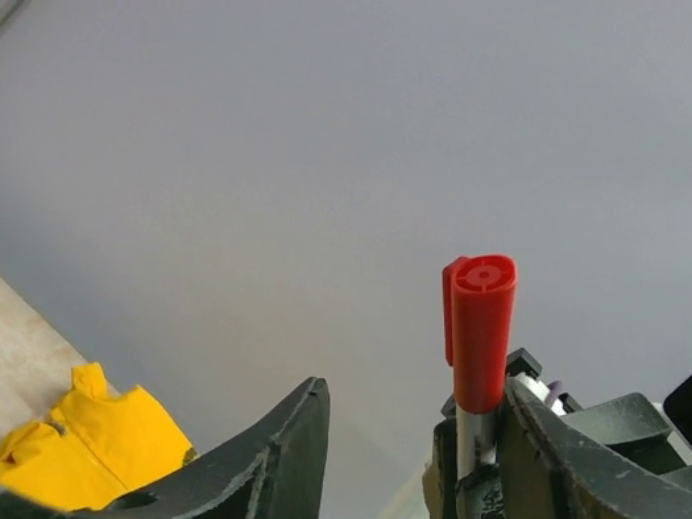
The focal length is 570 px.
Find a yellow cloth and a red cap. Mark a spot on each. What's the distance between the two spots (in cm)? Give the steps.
Yellow cloth: at (104, 444), depth ≈ 56.4 cm
Red cap: at (477, 277), depth ≈ 10.1 cm
Difference across the image ≈ 34.5 cm
Depth difference = 56.4 − 10.1 = 46.3 cm
Straight-line distance = √(difference across the image² + depth difference²) = √(34.5² + 46.3²) = 57.7 cm
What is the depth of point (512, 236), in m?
0.752
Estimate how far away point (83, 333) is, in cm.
79.1
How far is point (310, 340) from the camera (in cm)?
78.4
